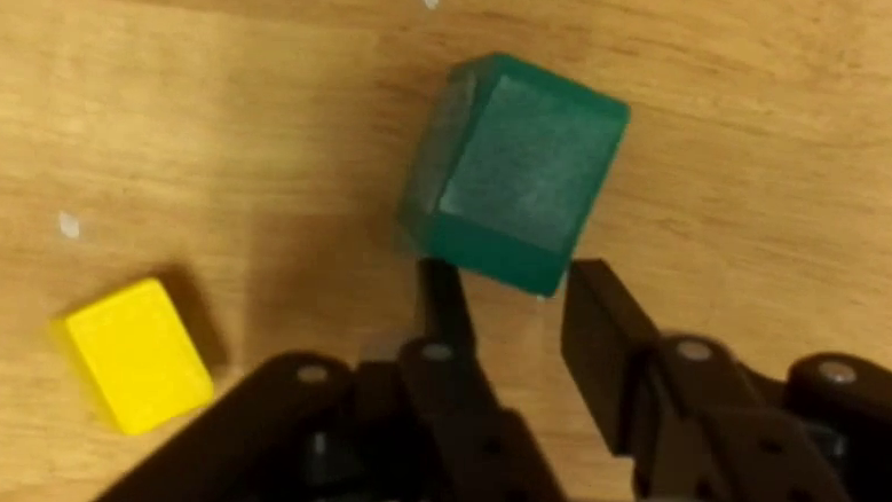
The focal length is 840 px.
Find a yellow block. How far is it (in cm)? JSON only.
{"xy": [137, 355], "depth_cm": 16.8}
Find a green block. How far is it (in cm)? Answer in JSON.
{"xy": [533, 164], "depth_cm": 14.9}
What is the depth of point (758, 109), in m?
0.190
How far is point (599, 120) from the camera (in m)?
0.149
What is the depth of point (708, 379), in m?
0.120
